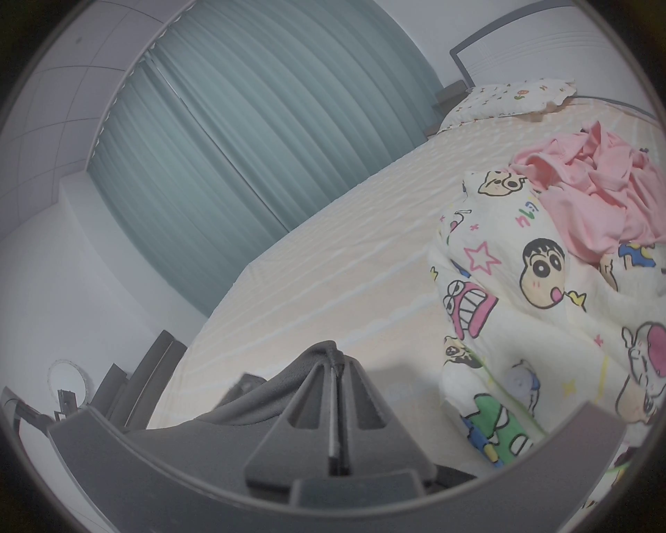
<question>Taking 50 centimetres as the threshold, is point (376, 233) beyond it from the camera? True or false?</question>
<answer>False.</answer>
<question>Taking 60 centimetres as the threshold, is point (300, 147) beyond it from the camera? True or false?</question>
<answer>True.</answer>
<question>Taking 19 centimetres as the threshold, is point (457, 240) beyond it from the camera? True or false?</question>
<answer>False.</answer>
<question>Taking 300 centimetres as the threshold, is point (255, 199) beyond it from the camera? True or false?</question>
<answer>False.</answer>
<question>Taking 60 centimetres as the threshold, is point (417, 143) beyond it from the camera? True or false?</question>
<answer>True.</answer>
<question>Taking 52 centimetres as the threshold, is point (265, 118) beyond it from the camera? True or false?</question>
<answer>True.</answer>
